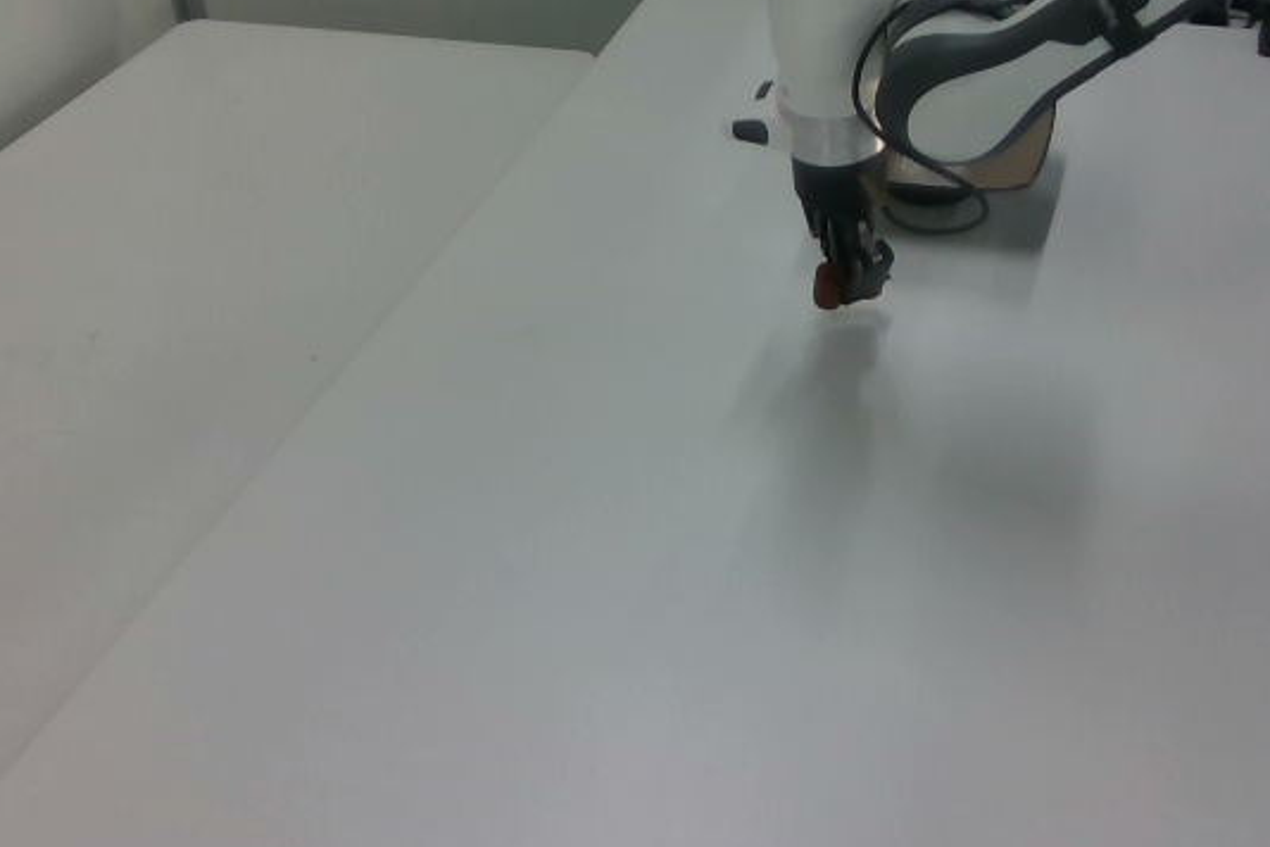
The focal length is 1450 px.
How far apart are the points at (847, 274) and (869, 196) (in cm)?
9.2
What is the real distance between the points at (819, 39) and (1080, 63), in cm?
18.3
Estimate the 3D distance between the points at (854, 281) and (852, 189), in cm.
9.6
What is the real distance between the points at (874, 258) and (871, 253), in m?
0.004
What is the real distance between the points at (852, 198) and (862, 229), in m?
0.034
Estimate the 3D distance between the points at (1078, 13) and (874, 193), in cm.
26.7
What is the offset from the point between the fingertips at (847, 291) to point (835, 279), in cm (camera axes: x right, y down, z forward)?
-1.0, -1.1, 0.5
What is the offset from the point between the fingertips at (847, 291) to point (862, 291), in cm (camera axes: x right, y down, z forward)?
0.6, 0.2, -3.2
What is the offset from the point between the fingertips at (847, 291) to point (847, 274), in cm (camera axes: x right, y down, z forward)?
-1.0, -1.1, -5.3
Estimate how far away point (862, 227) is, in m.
1.167
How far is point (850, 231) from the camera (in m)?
1.169
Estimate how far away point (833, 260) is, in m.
1.259
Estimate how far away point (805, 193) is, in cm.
116.0
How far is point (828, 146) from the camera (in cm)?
109.7
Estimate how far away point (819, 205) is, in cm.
115.7
